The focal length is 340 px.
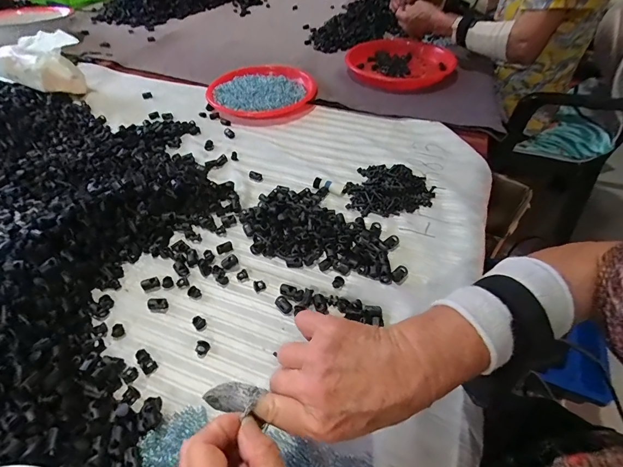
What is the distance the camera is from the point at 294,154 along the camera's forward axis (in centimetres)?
58.9

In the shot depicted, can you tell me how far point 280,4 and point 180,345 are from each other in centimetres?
115.1

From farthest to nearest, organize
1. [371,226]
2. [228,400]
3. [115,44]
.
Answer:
[115,44] > [371,226] > [228,400]

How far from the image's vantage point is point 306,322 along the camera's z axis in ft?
0.873

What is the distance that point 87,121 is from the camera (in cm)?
65.2

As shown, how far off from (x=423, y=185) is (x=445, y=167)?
0.056 m

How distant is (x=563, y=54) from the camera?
54.5 centimetres

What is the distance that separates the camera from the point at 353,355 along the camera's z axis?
0.773ft

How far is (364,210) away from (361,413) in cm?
30.3

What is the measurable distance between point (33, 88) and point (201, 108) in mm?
337

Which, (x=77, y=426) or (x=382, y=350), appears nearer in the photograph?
(x=382, y=350)

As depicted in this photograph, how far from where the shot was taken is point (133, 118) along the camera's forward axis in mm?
682

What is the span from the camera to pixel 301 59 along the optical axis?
2.740 ft

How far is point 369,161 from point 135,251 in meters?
0.369

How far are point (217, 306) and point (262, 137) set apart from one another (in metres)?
0.349

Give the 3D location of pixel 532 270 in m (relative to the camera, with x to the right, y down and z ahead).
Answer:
(0.171, 0.029, 0.266)

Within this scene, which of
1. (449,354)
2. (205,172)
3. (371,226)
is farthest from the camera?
(205,172)

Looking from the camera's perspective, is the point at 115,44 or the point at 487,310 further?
the point at 115,44

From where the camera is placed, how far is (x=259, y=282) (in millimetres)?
414

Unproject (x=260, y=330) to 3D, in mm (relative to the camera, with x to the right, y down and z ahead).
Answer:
(-56, 107, 376)

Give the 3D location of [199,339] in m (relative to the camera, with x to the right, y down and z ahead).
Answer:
(-0.120, 0.113, 0.369)

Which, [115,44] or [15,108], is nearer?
[15,108]

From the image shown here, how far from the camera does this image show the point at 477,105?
2.061 ft
